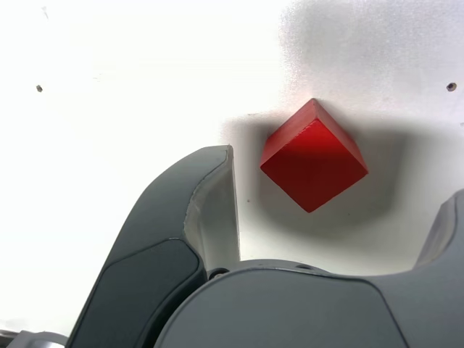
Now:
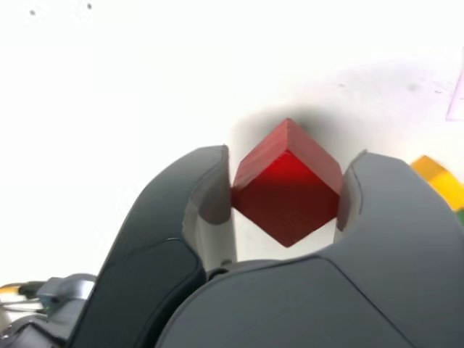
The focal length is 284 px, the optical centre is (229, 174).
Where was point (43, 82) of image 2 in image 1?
out of view
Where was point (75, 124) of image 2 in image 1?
[34, 209]
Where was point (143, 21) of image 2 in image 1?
[104, 119]
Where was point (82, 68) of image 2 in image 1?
[37, 157]
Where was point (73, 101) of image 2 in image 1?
[31, 188]
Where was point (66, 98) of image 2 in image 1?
[22, 184]
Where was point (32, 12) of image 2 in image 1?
out of view
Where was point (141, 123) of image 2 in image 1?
[107, 220]
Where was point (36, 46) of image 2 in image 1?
out of view
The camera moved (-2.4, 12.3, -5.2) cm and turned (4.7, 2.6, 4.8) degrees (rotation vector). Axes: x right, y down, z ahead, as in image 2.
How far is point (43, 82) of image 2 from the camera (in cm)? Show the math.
In image 1: out of view, so can't triangulate
Depth ≈ 28.8 cm
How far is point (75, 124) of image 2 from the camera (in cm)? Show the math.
In image 1: (34, 209)
Lens distortion: small
With the camera's turn undone = (34, 209) rotated by (-4.7, -2.6, -4.8) degrees = (16, 252)
Disparity in y = 252 - 124 = 128 px
Pixels from centre = 252 - 174 = 78 px
Depth = (focal length * move down - pixels from centre * move ahead) / disparity = (284 * 12.3 - 78 * (-5.2)) / 128 = (3493.2 - (-405.6)) / 128 = 3898.8 / 128 = 30.5 cm
